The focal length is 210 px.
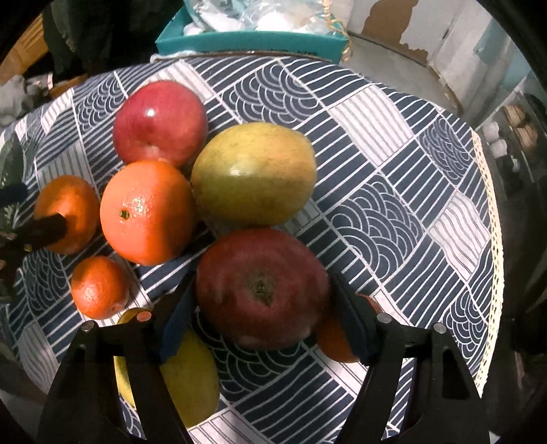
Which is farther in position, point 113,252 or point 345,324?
point 113,252

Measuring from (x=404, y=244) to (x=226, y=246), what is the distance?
0.142 m

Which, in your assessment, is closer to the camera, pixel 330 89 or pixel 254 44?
pixel 330 89

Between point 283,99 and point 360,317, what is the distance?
181 millimetres

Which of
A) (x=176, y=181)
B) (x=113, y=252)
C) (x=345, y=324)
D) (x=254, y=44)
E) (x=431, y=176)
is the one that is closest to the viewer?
(x=345, y=324)

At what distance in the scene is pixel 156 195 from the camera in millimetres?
100

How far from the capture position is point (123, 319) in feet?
0.282

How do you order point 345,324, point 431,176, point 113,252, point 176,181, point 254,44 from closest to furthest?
point 345,324 < point 176,181 < point 113,252 < point 431,176 < point 254,44

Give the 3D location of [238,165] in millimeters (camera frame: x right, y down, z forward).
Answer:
(-13, -27, 99)

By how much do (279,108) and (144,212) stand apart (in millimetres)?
144

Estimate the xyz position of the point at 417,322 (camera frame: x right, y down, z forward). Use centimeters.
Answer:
(12.7, 8.5, 12.6)

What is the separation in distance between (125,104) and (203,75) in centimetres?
9.6

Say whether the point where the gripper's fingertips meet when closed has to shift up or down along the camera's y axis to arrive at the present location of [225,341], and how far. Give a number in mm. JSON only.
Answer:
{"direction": "down", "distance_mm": 46}

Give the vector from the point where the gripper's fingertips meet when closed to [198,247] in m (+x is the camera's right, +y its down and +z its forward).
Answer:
(-0.048, -0.018, 0.016)

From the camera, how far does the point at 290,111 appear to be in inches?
6.74

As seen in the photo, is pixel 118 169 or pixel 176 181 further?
pixel 118 169

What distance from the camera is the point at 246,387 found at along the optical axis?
11.2 centimetres

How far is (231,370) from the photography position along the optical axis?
0.118 m

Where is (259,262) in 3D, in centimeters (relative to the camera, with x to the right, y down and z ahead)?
(-0.2, 1.8, 8.7)

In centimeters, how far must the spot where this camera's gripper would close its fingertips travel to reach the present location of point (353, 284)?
6.4

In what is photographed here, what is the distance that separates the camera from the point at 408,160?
0.547ft

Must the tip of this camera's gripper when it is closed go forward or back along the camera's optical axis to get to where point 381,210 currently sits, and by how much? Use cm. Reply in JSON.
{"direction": "forward", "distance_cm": 2.7}

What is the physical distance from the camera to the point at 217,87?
6.66 inches

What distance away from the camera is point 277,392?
111mm

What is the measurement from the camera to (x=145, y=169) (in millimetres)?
104

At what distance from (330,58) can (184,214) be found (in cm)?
38.4
